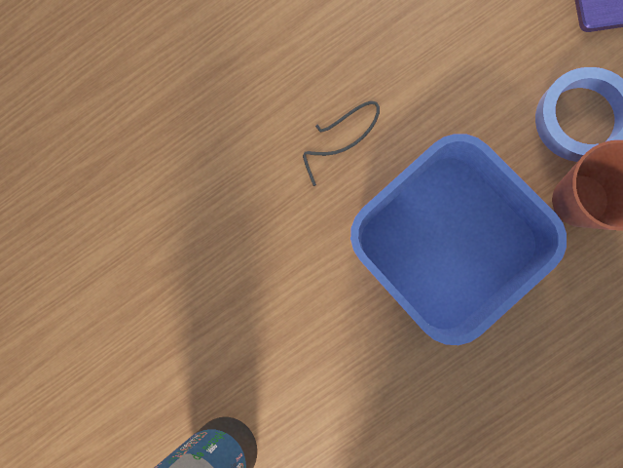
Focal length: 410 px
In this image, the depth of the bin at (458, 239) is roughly 46.2 cm.
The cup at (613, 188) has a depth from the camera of 42.6 cm.
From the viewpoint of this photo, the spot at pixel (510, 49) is 47.7 cm away.
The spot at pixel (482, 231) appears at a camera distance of 45.8 cm.
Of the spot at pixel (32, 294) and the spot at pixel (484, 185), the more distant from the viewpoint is the spot at pixel (32, 294).
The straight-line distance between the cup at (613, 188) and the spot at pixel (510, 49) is 20.2 cm.
